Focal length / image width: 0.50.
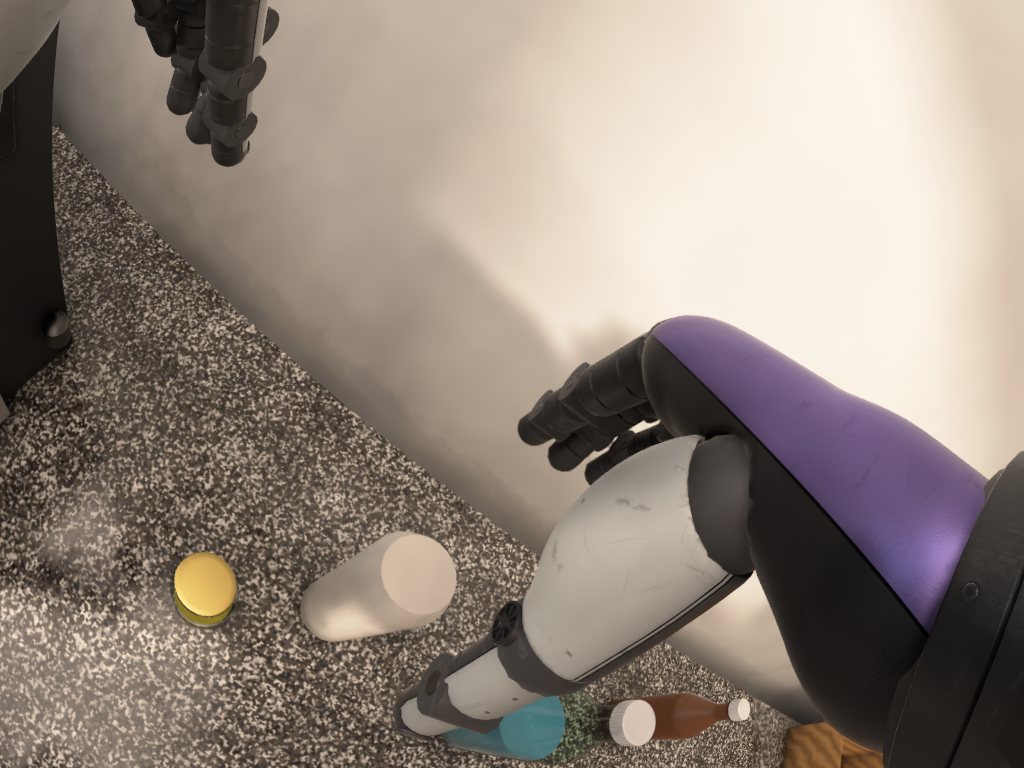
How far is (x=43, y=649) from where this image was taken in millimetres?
312

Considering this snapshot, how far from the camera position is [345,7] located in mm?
426

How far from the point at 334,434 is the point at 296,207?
1.042 feet

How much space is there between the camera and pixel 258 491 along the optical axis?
0.561 m

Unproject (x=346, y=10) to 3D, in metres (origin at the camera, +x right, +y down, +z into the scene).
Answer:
(-0.181, -0.408, 0.429)

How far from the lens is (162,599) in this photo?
0.428m

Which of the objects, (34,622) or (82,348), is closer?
(34,622)

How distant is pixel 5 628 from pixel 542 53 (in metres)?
0.803

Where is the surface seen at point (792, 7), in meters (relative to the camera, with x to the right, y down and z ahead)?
(0.237, -0.319, 0.299)

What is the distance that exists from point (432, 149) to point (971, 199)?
565 mm

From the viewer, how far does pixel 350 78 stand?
0.482 metres

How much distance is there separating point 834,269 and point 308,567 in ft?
2.203

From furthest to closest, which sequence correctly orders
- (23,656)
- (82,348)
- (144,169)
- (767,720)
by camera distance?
(767,720)
(144,169)
(82,348)
(23,656)

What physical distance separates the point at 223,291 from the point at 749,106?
84.5 cm

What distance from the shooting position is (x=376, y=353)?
74.2 cm

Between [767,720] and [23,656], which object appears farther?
[767,720]

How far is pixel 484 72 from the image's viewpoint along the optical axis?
437 mm

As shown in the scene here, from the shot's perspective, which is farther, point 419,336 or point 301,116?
point 419,336

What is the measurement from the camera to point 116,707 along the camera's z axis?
1.096 ft

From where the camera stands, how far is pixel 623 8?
1.166 ft

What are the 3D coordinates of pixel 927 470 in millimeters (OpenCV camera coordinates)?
(81, 17, 74)

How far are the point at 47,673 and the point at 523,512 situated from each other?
29.51 inches

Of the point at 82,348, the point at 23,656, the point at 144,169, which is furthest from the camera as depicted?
the point at 144,169
